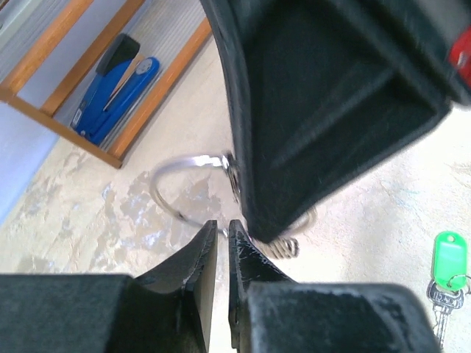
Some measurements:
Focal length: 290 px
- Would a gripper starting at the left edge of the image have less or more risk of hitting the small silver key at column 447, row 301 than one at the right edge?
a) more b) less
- b) less
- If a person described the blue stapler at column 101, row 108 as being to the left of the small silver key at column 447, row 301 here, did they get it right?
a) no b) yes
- b) yes
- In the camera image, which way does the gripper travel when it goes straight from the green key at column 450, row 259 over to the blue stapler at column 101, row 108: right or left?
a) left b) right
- a) left
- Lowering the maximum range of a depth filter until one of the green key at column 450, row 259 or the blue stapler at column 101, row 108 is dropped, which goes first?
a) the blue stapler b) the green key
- a) the blue stapler
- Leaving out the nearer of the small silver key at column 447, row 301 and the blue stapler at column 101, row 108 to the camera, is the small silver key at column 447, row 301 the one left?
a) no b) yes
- a) no
